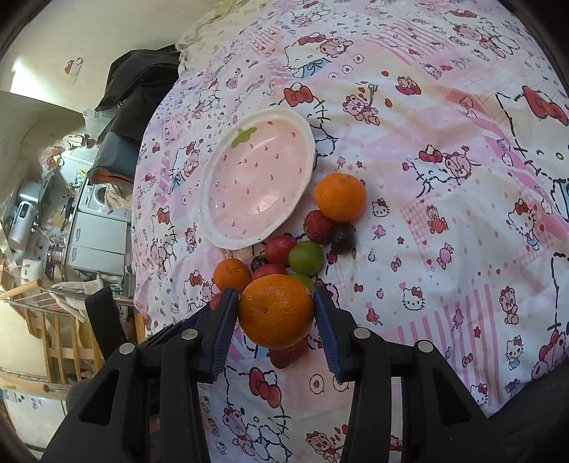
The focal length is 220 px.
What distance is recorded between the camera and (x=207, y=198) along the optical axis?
320 millimetres

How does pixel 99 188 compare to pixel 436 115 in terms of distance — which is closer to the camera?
pixel 436 115

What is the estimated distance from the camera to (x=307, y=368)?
16.6cm

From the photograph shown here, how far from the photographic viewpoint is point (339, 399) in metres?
0.138

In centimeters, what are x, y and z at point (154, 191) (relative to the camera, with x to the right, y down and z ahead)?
(-27.3, -10.3, 43.2)

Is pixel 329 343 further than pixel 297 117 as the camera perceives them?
No

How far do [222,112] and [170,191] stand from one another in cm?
18.6

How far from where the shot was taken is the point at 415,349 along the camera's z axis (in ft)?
0.205

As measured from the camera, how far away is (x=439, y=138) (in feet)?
0.458

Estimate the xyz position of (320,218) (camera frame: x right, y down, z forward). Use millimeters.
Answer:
(40, -16, 190)

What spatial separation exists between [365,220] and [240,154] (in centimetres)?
22.2

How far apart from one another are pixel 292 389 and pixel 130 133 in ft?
2.617

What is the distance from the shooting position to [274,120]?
0.269m

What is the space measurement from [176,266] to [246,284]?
16.0 centimetres

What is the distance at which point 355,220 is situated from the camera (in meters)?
0.184

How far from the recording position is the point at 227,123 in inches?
13.39

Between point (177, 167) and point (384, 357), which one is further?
point (177, 167)

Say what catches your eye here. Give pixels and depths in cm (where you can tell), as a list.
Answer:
- pale wooden rack (54, 341)
- round orange (276, 311): 10.2 cm
